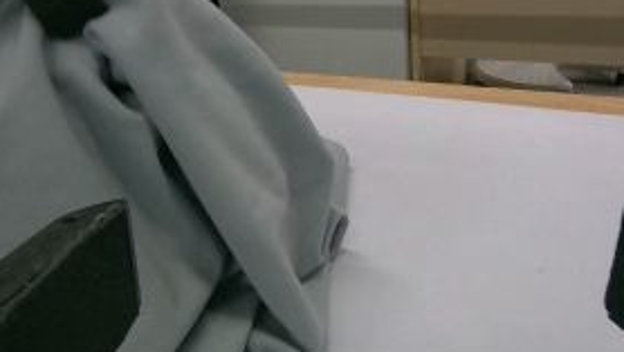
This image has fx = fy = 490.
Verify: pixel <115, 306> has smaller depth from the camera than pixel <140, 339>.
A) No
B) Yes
B
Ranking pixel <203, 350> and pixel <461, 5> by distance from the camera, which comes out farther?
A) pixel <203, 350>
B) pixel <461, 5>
B
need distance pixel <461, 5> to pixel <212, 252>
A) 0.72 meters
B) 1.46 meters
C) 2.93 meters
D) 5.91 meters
B
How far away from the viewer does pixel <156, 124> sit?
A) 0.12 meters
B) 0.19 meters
B
